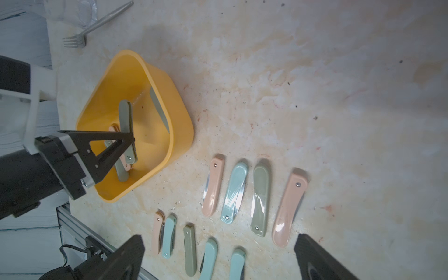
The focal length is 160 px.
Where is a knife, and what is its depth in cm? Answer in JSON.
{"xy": [297, 184], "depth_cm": 19.7}
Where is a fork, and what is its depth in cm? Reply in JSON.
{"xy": [75, 41], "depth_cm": 36.4}
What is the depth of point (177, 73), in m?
0.260
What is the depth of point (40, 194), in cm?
16.6
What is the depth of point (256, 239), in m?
0.240
